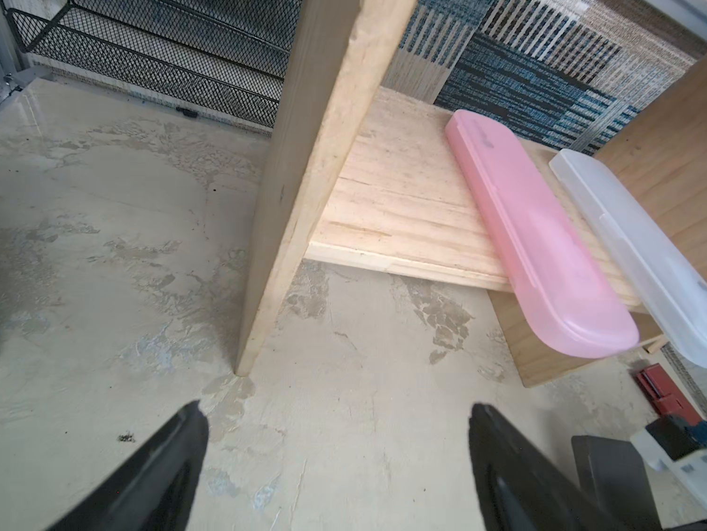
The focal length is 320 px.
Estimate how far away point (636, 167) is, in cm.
34.9
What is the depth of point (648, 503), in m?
0.36
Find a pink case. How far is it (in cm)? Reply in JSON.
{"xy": [577, 314], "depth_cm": 18.4}
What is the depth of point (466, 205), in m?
0.24
